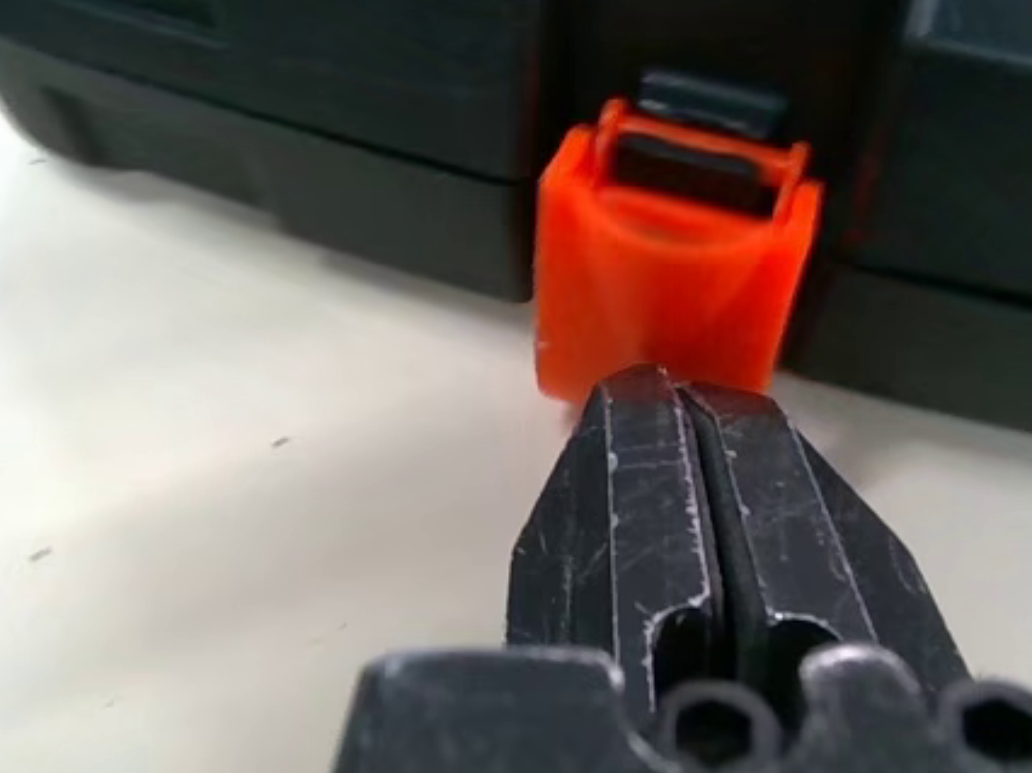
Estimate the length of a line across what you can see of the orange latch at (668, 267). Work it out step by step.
True size ≈ 2.6 cm
Edges: (538, 236), (793, 297)
Size in the image = sqrt((793 - 538)^2 + (297 - 236)^2) = 262 px
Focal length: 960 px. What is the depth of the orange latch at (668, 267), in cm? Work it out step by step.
Distance = focal length * true size / size in the image = 960 * 2.6 / 262 = 9.5 cm
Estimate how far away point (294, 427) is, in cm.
11.4
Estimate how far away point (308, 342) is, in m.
0.121
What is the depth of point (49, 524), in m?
0.105
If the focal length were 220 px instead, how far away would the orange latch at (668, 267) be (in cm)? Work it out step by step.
Distance = focal length * true size / size in the image = 220 * 2.6 / 262 = 2.2 cm
